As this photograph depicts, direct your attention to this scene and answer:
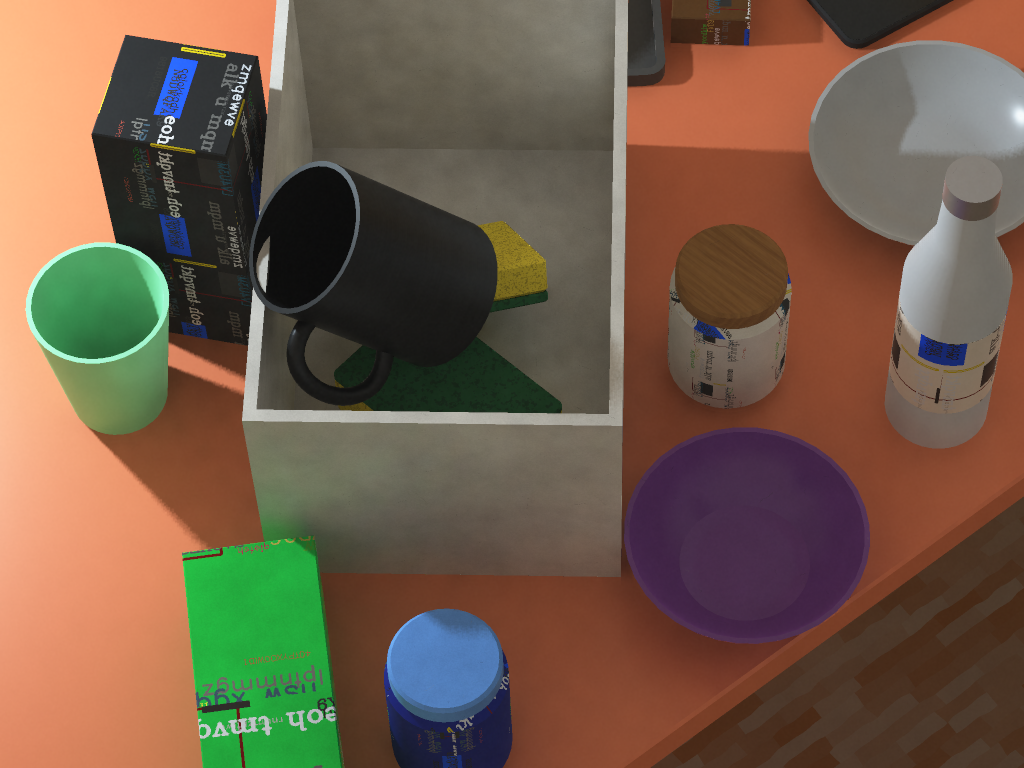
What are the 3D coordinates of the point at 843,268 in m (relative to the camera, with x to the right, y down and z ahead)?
(0.199, -0.069, 1.981)

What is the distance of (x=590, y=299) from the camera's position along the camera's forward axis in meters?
1.970

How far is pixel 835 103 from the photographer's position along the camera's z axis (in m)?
2.015

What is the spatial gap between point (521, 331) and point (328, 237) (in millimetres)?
179

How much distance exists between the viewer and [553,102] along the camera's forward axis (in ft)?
6.511

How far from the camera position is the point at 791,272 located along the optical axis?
1.980 m

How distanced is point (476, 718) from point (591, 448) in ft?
0.508

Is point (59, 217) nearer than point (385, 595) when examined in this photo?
No

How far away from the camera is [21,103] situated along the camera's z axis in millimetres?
2059

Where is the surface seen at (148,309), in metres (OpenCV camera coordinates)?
(-0.210, -0.043, 1.912)

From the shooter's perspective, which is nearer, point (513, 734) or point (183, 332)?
point (513, 734)

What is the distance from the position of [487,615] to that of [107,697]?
8.57 inches

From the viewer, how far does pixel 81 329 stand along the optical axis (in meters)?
1.929

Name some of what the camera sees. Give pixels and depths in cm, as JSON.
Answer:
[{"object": "box", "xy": [187, 174], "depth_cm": 181.6}, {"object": "bottle", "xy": [951, 314], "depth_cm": 179.5}]

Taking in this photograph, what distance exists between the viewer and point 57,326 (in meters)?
1.907

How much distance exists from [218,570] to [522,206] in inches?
13.12

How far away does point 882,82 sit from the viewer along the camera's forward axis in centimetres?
203.0
